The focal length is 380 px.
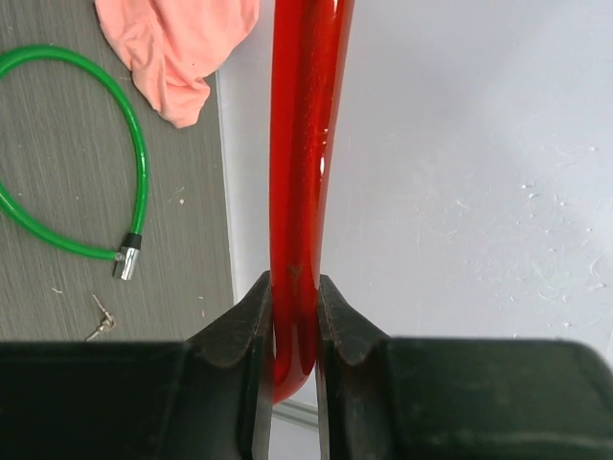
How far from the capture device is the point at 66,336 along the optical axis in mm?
413

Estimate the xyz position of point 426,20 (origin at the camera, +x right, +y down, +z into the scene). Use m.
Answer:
(0.164, -0.279, 0.487)

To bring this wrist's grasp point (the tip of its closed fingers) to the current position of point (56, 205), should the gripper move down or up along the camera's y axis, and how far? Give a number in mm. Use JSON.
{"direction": "up", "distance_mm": 48}

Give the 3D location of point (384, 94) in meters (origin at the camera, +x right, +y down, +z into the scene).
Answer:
(0.118, -0.199, 0.532)

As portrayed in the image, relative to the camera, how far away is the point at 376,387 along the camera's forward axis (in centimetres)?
4.1

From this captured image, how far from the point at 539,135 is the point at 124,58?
515 mm

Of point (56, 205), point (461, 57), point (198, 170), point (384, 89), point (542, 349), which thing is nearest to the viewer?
point (542, 349)

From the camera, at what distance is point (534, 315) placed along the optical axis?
1.720 ft

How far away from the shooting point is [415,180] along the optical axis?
0.546 m

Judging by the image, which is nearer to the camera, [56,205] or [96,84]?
[56,205]

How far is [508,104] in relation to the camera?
0.474m

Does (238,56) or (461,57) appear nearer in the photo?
(461,57)

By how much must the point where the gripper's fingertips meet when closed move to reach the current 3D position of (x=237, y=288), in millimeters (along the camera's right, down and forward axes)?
(-120, 85, 564)

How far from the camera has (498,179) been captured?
1.642ft

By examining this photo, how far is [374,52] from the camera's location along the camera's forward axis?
1.717 ft

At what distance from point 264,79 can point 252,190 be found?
184mm

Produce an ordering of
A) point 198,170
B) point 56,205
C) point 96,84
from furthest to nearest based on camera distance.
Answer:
point 198,170, point 96,84, point 56,205

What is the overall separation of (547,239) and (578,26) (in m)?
0.253

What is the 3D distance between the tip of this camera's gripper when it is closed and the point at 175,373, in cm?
11.4

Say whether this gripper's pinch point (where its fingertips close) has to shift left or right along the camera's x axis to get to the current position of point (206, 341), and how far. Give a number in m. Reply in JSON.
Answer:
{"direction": "left", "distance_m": 0.018}

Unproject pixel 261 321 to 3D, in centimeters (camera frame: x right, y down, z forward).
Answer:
(-1.0, 2.2, 9.4)

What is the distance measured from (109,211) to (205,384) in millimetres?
462

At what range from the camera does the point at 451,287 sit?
56.3 centimetres

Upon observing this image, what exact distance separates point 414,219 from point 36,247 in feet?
1.558

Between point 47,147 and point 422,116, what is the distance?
0.455 m

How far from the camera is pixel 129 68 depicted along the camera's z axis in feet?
1.483

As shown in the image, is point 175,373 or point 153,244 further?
point 153,244
